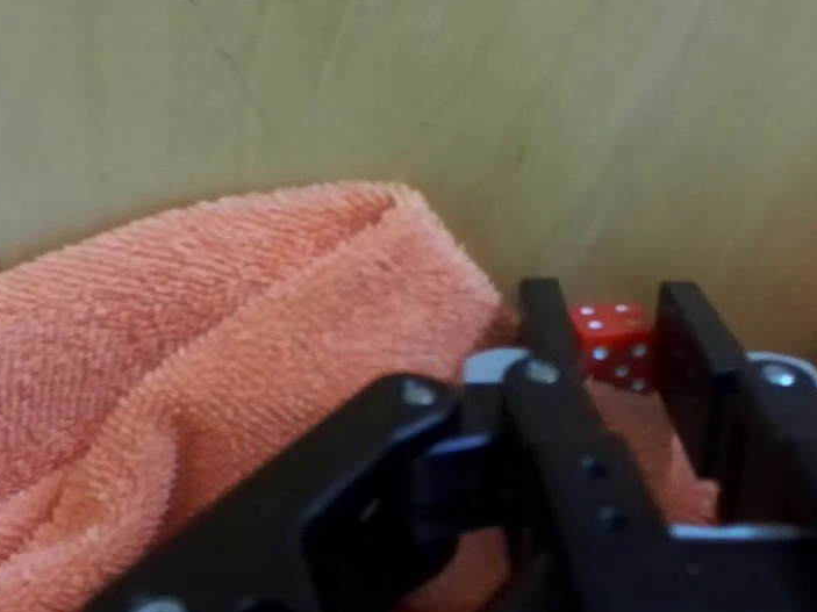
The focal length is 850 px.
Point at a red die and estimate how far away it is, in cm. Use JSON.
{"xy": [615, 336], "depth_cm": 16.0}
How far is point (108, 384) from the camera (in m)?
0.162
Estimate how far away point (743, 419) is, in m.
0.121
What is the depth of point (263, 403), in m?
0.154
